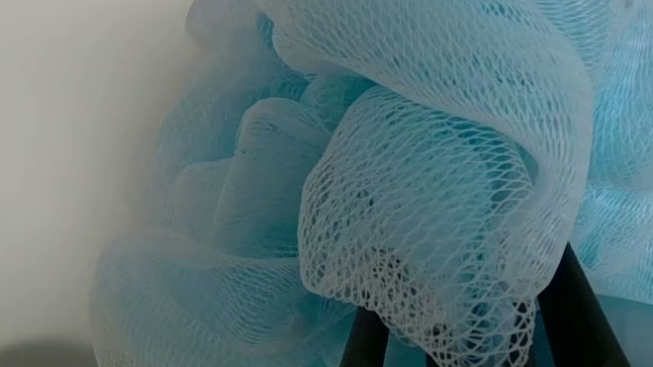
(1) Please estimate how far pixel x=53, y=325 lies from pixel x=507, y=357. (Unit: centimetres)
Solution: They're about 22.1 cm apart.
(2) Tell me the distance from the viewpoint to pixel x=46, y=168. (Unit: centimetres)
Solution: I'd say 28.2 cm.
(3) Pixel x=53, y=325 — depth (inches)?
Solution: Its depth is about 10.2 in.
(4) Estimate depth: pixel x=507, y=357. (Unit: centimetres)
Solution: That's 8.2 cm.
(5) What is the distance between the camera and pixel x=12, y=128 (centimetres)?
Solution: It's about 28.4 cm away.
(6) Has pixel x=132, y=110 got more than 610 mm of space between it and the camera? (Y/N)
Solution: N.
